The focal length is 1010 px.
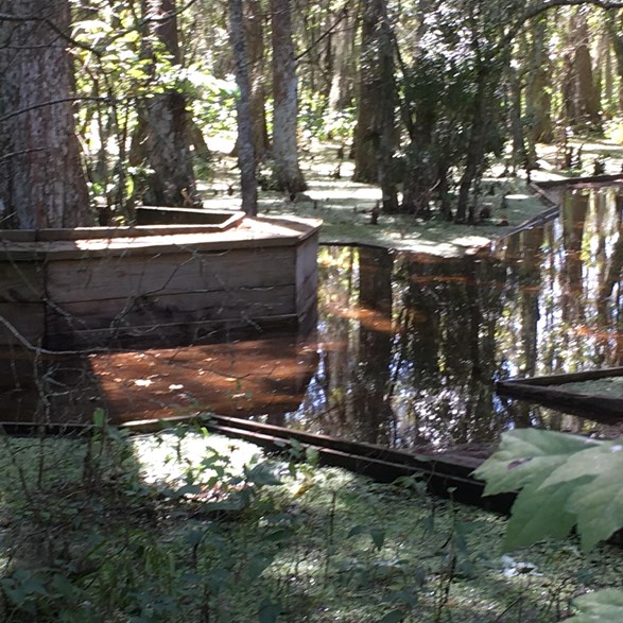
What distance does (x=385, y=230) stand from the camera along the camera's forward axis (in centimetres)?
1420

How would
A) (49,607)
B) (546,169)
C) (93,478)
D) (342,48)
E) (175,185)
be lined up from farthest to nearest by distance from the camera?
(342,48) → (546,169) → (175,185) → (93,478) → (49,607)

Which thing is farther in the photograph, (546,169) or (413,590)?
(546,169)

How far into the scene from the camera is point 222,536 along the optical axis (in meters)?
3.77

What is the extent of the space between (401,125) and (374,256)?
3.96 meters

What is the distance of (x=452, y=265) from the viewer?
11.9 metres

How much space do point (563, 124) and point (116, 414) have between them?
23.5 metres

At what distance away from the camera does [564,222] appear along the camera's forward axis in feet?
52.5

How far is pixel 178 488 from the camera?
4340 mm

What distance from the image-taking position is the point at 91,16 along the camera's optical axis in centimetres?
1187

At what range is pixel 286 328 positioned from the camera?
343 inches

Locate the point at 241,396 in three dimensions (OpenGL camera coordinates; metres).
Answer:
(-0.47, -0.57, -6.77)

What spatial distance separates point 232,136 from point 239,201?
11752mm

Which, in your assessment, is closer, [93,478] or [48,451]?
[93,478]

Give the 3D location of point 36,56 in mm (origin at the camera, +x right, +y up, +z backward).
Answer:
(-2239, 2075, -8173)

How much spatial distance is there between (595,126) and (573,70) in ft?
8.81

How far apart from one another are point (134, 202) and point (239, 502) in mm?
8792

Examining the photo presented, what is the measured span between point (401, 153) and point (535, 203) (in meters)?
3.98

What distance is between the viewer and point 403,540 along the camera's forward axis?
382 centimetres

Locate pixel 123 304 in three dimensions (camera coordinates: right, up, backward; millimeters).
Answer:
(-1538, 61, -8225)

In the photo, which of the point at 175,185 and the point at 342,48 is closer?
the point at 175,185

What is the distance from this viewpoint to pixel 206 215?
399 inches

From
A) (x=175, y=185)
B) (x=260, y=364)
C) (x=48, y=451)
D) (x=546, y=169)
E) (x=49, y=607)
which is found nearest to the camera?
(x=49, y=607)
